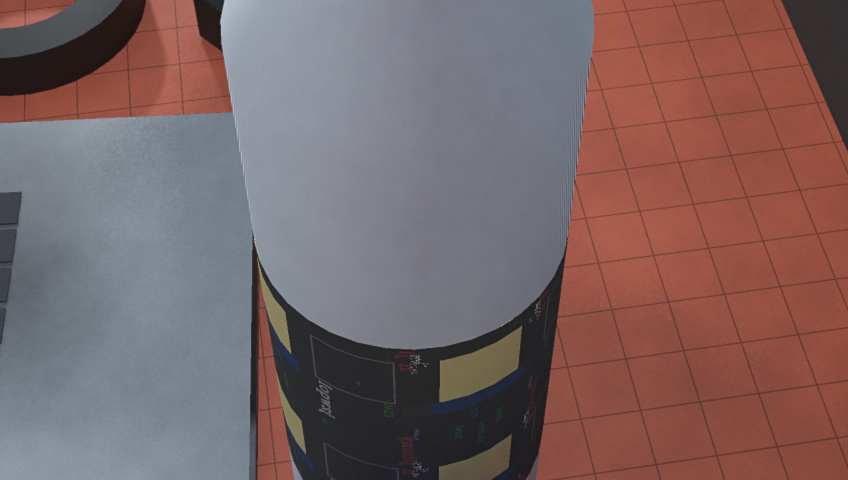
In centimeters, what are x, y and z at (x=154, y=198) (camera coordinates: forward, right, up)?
(58.3, -11.0, 1.7)

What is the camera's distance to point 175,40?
0.654 metres

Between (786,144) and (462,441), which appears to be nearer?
(462,441)

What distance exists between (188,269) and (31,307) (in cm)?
6.2

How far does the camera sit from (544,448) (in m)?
0.529

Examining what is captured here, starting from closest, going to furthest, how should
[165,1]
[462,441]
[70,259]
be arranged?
[462,441], [70,259], [165,1]

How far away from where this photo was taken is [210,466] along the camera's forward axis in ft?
1.674

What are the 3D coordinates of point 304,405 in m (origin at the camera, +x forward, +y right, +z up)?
(0.423, -0.036, -0.049)

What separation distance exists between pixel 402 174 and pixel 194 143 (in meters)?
0.302

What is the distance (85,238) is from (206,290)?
2.23 inches

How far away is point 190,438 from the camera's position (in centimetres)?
51.7

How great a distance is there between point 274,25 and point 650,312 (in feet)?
0.957

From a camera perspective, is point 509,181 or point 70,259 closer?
point 509,181

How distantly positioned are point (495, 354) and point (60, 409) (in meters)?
0.209

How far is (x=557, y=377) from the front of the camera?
54.7 centimetres

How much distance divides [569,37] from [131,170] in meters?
0.312

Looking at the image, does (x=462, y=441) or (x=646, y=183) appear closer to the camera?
(x=462, y=441)

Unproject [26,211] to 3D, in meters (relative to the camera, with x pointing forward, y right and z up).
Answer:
(0.579, -0.161, 0.012)

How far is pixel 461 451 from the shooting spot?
16.64 inches

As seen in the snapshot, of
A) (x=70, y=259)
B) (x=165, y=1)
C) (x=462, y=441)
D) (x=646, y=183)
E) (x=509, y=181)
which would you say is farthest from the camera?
(x=165, y=1)

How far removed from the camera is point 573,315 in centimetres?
56.4

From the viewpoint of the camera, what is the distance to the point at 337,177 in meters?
0.319

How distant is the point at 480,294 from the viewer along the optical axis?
35.9cm
